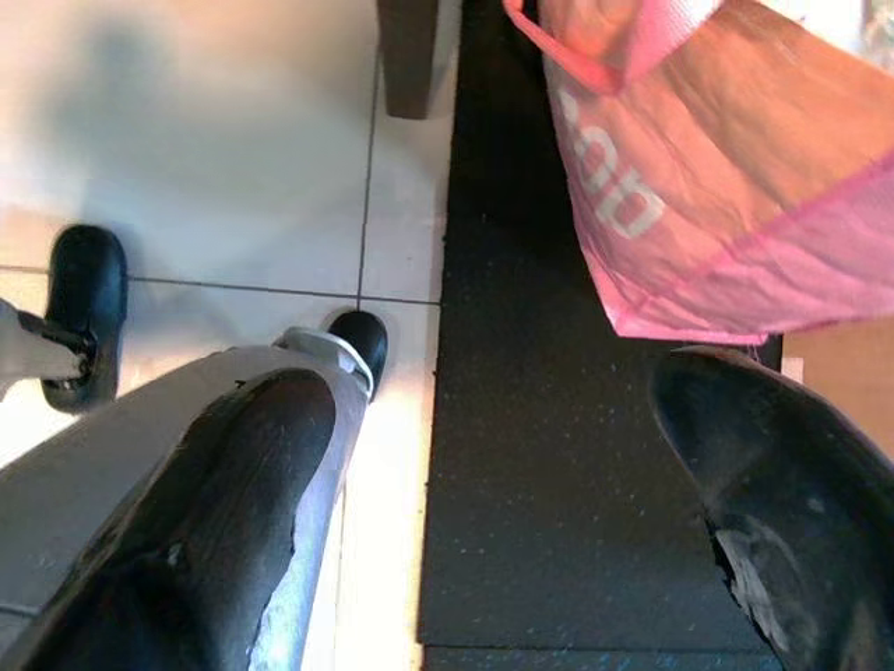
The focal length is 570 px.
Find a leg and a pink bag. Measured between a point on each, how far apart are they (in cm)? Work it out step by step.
Leg: pixel (408, 21), depth ≈ 42.2 cm
Pink bag: pixel (728, 140), depth ≈ 26.3 cm
Gap in the image plane ≈ 21.4 cm
Depth gap = 42.2 − 26.3 = 15.9 cm
Straight-line distance = √(gap in the image plane² + depth gap²) = √(21.4² + 15.9²) = 26.7 cm
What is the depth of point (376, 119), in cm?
58.9
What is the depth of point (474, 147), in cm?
60.1
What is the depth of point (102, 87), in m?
0.565
